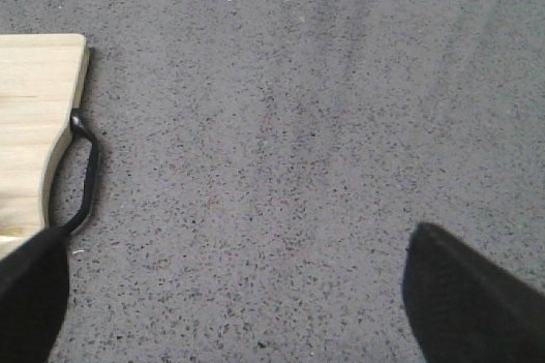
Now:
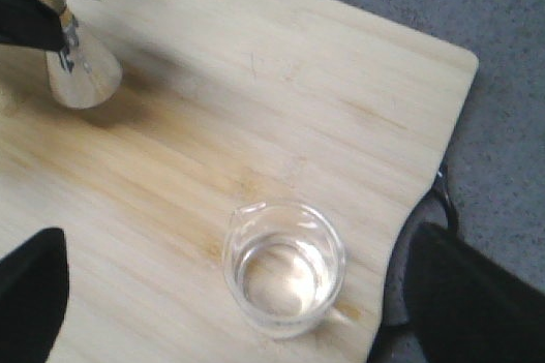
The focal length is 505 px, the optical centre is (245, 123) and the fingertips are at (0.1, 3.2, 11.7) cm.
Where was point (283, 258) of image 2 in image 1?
out of view
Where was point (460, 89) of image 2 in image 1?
[75, 57]
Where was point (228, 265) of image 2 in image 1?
out of view
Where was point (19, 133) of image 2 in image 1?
out of view
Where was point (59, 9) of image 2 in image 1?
out of view
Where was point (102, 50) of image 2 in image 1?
out of view
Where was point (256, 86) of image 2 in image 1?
out of view
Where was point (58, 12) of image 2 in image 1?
out of view
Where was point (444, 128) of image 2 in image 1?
[68, 85]
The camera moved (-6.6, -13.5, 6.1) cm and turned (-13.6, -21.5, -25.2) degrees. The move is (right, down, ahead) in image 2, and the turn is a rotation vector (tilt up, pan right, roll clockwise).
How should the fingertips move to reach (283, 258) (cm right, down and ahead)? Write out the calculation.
Same point in image 1: out of view, so can't triangulate
Depth by eye ≈ 25.6 cm
Right of the camera = (x - centre x) * depth / focal length = (283 - 245) * 25.6 / 505 = 1.9 cm
Down from the camera = (y - centre y) * depth / focal length = (258 - 123) * 25.6 / 505 = 6.8 cm
Offset = (right, down, depth) - fingertips = (1.9, 6.8, 25.6) - (0.1, 3.2, 11.7) = (1.8, 3.6, 13.9) cm
Is that point where the fingertips would close? no
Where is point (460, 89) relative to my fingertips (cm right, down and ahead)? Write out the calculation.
Same point in image 1: (75, 57)
Lens distortion: small
With the camera's turn undone = (75, 57) rotated by (13.6, 21.5, 25.2) degrees = (333, -91)
Disparity in y = -91 - 89 = -180 px
Pixels from centre = -91 - 123 = -214 px
Depth = (focal length * move down - pixels from centre * move ahead) / disparity = (505 * (-13.5) - (-214) * 6.1) / (-180) = (-6817.5 - (-1305.4)) / (-180) = -5512.1 / (-180) = 30.6 cm
Right of the camera = (x - centre x) * depth / focal length = (460 - 245) * 30.6 / 505 = 13.0 cm
Down from the camera = (y - centre y) * depth / focal length = (89 - 123) * 30.6 / 505 = -2.1 cm
Offset = (right, down, depth) - fingertips = (13.0, -2.1, 30.6) - (0.1, 3.2, 11.7) = (12.9, -5.3, 18.9) cm
Is that point where the fingertips would close? no
